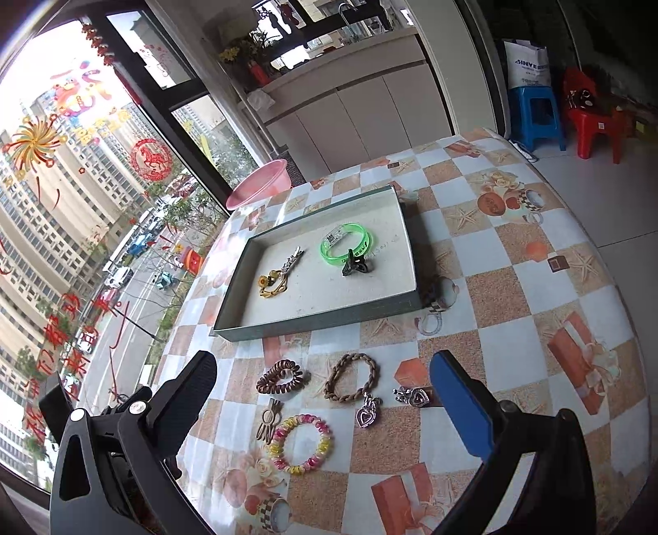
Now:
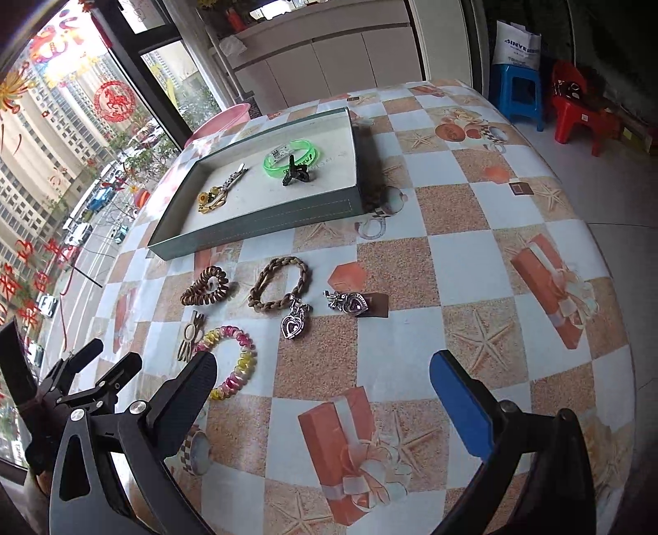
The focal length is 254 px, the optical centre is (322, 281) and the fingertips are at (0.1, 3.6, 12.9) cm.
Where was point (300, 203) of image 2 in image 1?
[366, 305]
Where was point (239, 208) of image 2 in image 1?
[302, 296]
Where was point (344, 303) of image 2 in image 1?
[409, 397]
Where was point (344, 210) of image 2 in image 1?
[405, 308]
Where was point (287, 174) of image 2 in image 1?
[346, 265]
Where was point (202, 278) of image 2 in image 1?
[276, 369]
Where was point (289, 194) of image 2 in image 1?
[349, 284]
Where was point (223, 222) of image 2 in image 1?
[293, 319]
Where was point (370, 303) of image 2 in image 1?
[431, 396]
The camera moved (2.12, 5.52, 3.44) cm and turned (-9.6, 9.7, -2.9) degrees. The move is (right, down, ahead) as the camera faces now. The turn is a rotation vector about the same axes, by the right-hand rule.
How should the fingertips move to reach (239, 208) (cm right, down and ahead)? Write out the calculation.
Same point in image 1: (302, 296)
Lens distortion: too large to triangulate
Depth by eye ~ 30.7 cm
Right of the camera ~ -10.7 cm
Down from the camera ~ -9.5 cm
Offset = (right, down, depth) - fingertips = (-10.7, -9.5, 30.7) - (0.1, 3.6, 12.9) = (-10.8, -13.1, 17.8) cm
Between the fingers? no
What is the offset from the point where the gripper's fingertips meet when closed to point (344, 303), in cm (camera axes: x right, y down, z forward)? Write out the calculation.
Same point in image 1: (409, 397)
Lens distortion: too large to triangulate
Depth by eye ~ 19.3 cm
Right of the camera = (x - centre x) * depth / focal length = (344 - 322) * 19.3 / 254 = 1.7 cm
Down from the camera = (y - centre y) * depth / focal length = (303 - 281) * 19.3 / 254 = 1.7 cm
Offset = (right, down, depth) - fingertips = (1.7, 1.7, 19.3) - (0.1, 3.6, 12.9) = (1.6, -1.9, 6.4) cm
Between the fingers? no
